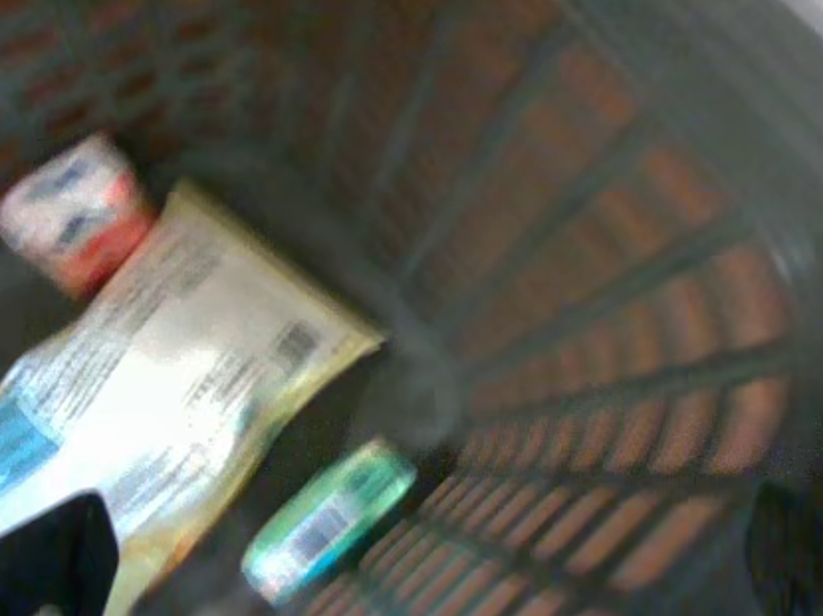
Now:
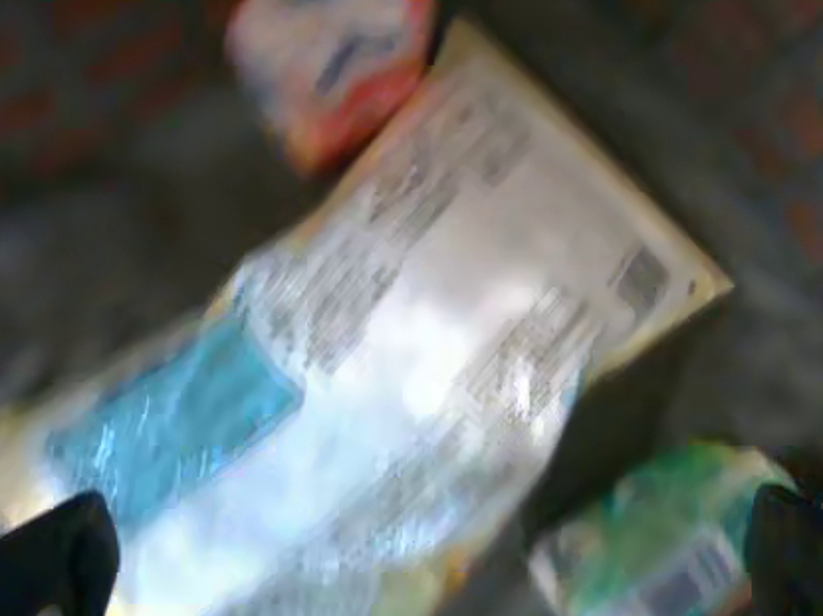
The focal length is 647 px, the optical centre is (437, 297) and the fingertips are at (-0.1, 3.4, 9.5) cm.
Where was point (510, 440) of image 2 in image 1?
[201, 453]
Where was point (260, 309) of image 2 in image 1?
[28, 390]
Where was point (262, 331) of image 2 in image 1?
[30, 403]
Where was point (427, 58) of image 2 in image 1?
[152, 214]
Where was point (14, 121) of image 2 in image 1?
out of view
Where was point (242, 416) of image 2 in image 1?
[15, 457]
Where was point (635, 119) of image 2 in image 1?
[318, 236]
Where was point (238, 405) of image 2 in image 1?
[13, 450]
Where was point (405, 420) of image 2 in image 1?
[130, 448]
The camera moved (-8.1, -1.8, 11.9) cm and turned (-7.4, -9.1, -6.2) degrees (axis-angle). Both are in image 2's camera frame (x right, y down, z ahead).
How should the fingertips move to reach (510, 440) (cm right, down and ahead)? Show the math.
Match in image 1: (201, 453)
Lens distortion: small
Without the rotation = (201, 453) rotated by (7.4, 9.1, 6.2) degrees = (305, 343)
Disparity in x = 305 - 510 = -205 px
Pixels from centre = 305 - 437 = -132 px
Depth = (focal length * move right - pixels from centre * move ahead) / disparity = (647 * (-8.1) - (-132) * 11.9) / (-205) = (-5240.7 - (-1570.8)) / (-205) = -3669.9 / (-205) = 17.9 cm
Right of the camera = (x - centre x) * depth / focal length = (510 - 437) * 17.9 / 647 = 2.0 cm
Down from the camera = (y - centre y) * depth / focal length = (440 - 297) * 17.9 / 647 = 4.0 cm
From the fingertips = (right, down, depth) - fingertips = (2.0, 4.0, 17.9) - (-0.1, 3.4, 9.5) = (2.1, 0.6, 8.4) cm
If I closed now, would that point be between the fingertips? no
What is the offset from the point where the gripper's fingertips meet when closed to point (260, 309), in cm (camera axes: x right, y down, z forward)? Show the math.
Match in image 1: (28, 390)
Lens distortion: too large to triangulate
Depth by eye: about 17.9 cm
Right of the camera = (x - centre x) * depth / focal length = (260 - 437) * 17.9 / 647 = -4.9 cm
Down from the camera = (y - centre y) * depth / focal length = (309 - 297) * 17.9 / 647 = 0.3 cm
From the fingertips = (right, down, depth) - fingertips = (-4.9, 0.3, 17.9) - (-0.1, 3.4, 9.5) = (-4.8, -3.1, 8.4) cm
If I closed now, would that point be between the fingertips? no
